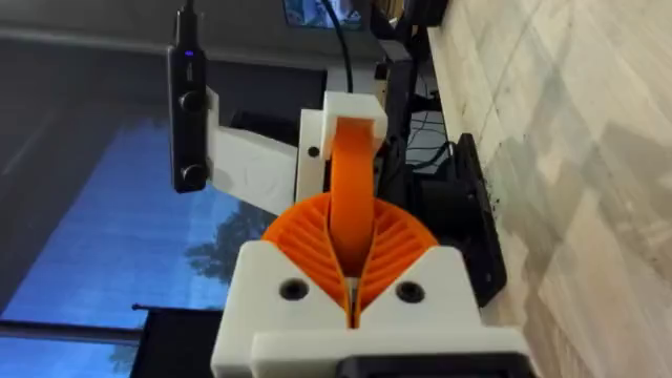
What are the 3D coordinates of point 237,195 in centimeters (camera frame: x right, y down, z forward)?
(-8.6, 1.0, 32.4)

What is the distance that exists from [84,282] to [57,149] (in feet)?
3.138

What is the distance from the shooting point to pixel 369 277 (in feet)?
0.503

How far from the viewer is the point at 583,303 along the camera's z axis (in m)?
0.258

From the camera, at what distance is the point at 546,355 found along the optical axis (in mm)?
289

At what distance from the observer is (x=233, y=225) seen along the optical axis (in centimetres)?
230.2

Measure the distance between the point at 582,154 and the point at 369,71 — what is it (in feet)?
10.217

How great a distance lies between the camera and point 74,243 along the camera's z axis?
7.099ft

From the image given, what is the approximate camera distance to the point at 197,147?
0.323 m

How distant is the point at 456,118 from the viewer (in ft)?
1.836

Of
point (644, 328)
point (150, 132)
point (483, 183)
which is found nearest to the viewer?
point (644, 328)

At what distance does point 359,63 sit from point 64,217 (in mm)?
2373

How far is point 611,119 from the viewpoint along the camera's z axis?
0.831 ft

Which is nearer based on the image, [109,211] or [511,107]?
[511,107]

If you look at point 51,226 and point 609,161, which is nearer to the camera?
point 609,161

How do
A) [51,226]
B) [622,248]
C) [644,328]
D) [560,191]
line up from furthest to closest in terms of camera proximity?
1. [51,226]
2. [560,191]
3. [622,248]
4. [644,328]

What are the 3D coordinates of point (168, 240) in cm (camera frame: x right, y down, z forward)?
(-99.0, 33.0, 221.4)

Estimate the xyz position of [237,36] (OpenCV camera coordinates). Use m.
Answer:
(-0.797, -1.148, 2.984)

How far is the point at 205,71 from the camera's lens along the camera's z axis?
315 millimetres

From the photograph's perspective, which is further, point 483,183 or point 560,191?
point 483,183

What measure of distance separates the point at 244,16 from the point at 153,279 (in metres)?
1.958

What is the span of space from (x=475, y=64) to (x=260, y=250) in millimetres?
450

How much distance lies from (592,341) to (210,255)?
2171 mm
